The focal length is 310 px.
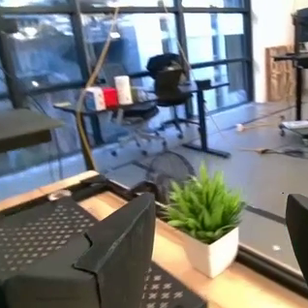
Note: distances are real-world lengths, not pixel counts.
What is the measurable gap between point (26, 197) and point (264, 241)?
1501 mm

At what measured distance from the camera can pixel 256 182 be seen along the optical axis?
2.625 m

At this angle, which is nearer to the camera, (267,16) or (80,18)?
(80,18)

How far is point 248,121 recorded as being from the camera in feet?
13.713

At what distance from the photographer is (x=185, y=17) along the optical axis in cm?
432.0

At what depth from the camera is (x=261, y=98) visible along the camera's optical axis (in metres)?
4.942

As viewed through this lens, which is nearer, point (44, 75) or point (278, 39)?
point (44, 75)

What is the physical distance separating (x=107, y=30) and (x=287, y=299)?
387.1 centimetres

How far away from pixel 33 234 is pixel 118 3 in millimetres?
3908

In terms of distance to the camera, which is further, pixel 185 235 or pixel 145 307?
pixel 185 235

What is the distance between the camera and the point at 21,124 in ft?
3.731

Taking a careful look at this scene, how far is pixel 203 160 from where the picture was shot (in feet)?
10.673

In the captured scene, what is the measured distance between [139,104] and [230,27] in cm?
299.5

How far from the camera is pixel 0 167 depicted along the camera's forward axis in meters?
3.401

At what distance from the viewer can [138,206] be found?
9.4 centimetres

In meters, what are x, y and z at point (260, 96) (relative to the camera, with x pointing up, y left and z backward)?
(0.943, -1.755, -4.946)

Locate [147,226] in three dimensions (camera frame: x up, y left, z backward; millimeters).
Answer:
(-21, 1, -93)

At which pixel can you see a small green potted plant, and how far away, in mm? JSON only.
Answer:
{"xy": [205, 209], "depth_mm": 445}
